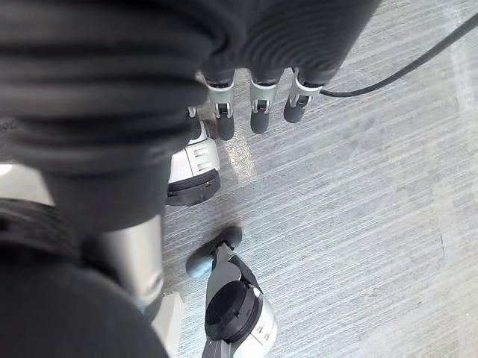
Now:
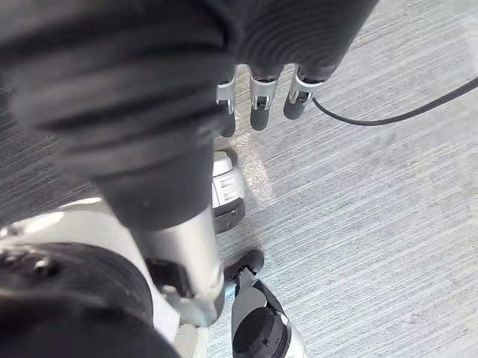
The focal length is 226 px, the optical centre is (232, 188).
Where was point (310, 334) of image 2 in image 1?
[281, 305]
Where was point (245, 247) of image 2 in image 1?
[224, 224]
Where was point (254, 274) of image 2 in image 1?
[232, 249]
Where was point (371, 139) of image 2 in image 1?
[351, 122]
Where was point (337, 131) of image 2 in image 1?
[321, 111]
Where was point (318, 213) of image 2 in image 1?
[296, 192]
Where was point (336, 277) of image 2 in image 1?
[309, 253]
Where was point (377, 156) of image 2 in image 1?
[355, 139]
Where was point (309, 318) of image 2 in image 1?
[281, 290]
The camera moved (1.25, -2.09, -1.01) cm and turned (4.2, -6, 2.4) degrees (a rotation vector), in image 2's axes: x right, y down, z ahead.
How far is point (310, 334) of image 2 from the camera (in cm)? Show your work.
Same point in image 1: (281, 305)
Lens distortion: small
Without the rotation = (281, 305) rotated by (-4.2, 6, -2.4) degrees = (315, 328)
Disparity in y = 328 − 334 = -6 px, too small to triangulate
Depth by eye ≈ 68.3 cm
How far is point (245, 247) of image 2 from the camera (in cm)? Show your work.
Same point in image 1: (224, 224)
Lens distortion: small
Without the rotation = (224, 224) rotated by (-4.2, 6, -2.4) degrees = (250, 241)
Disparity in y = 241 − 247 = -6 px, too small to triangulate
Depth by eye ≈ 64.7 cm
